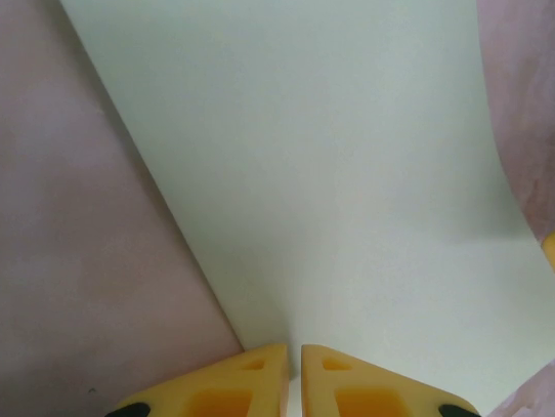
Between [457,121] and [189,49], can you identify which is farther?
[457,121]

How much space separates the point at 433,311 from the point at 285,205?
0.230 feet

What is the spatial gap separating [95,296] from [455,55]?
102 millimetres

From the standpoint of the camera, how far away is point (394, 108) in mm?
97

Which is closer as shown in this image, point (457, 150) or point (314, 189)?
point (314, 189)

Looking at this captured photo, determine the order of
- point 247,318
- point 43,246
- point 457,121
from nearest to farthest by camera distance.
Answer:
point 43,246, point 247,318, point 457,121

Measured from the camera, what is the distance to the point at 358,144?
0.305 feet

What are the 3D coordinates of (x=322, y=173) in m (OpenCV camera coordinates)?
(0.010, -0.008, 0.089)

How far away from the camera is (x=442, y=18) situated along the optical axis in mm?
100

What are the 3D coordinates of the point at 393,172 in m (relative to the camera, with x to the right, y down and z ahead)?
(0.029, -0.009, 0.101)

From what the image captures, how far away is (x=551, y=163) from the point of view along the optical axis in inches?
5.90

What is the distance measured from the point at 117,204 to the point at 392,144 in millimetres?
65

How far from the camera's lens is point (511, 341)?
0.532 ft

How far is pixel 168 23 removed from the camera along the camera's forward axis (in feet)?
0.213

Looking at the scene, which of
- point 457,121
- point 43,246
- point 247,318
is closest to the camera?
point 43,246

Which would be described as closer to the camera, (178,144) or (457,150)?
(178,144)

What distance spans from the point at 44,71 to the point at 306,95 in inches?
1.82

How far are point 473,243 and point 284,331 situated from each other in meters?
0.075

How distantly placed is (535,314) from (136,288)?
173 millimetres

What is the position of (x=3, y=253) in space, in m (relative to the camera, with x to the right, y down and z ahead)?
(-0.040, 0.007, 0.059)

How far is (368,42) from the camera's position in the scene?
0.088 m

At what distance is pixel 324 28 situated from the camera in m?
0.081

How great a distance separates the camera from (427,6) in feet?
0.314
